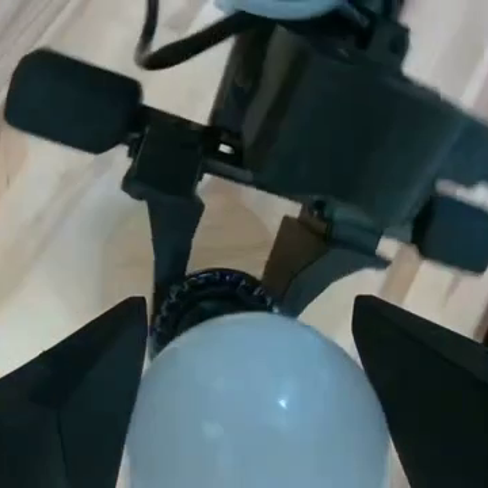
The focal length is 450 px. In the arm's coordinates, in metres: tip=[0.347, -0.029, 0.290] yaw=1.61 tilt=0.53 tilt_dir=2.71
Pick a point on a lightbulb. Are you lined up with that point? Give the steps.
Lightbulb: pixel (259, 400)
Where the gripper would land: (207, 309)
Gap right in the image ≈ -0.010 m, after correcting for the viewing angle (in raw pixels, the point is right of the landing spot)
Gap up in the image ≈ -0.014 m
Image right, in the arm's axes = (cos(yaw), sin(yaw)) = (cos(1.61), sin(1.61)) = (-0.039, 0.999)
Image up, in the arm's axes = (-sin(yaw), cos(yaw)) = (-0.999, -0.039)
Move = gap right × image right + gap up × image up = -0.010 × (-0.039, 0.999) + (-0.014) × (-0.999, -0.039) = (0.014, -0.009) m
Goal = tip + move = (0.347, -0.029) + (0.014, -0.009) = (0.361, -0.038) m
Distance to move = √(0.014² + (-0.009)²) = 0.017 m
Lined up (within 0.02 m)? 0.017 < 0.02, so yes
